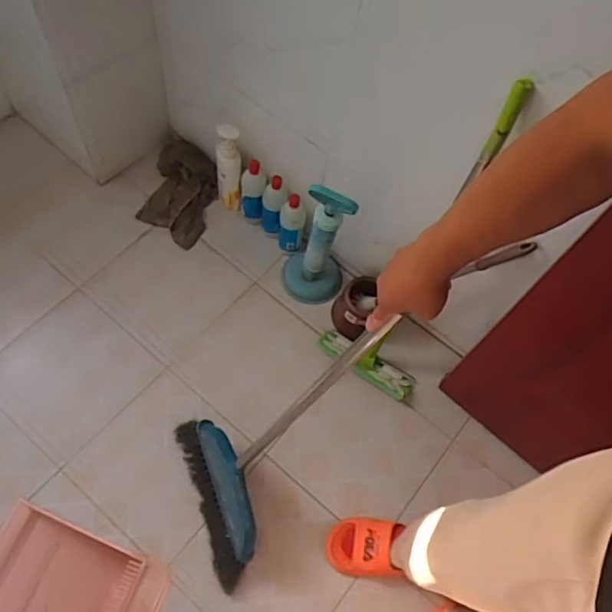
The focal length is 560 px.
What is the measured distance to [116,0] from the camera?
1298 mm

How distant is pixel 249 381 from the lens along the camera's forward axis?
1.342 meters

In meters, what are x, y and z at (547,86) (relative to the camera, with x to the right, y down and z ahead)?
(0.348, -0.317, 0.801)

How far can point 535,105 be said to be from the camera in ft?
2.659

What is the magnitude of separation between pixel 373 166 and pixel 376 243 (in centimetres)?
21.5

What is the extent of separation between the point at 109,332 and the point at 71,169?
1.916ft

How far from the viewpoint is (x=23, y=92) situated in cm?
158.6

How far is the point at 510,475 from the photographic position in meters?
1.257

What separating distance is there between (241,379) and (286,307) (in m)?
0.235

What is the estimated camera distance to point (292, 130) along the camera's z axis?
1.293 meters

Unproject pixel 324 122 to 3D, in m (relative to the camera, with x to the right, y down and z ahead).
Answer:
(0.041, -0.398, 1.204)

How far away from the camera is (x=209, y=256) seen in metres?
1.540

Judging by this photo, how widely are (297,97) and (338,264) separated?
473 mm

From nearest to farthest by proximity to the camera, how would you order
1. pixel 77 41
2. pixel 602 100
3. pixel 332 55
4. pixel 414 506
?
pixel 602 100 < pixel 332 55 < pixel 414 506 < pixel 77 41

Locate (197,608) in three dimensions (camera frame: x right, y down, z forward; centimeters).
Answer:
(-21.5, 59.9, 110.0)

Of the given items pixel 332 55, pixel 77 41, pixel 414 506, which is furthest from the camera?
pixel 77 41

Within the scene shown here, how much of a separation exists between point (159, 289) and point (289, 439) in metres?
0.518

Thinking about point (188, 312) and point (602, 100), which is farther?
point (188, 312)

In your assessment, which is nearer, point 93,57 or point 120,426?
point 120,426

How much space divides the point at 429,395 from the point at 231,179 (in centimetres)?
76.5

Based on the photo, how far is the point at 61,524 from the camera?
2.778 feet

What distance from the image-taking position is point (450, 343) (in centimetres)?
139.0
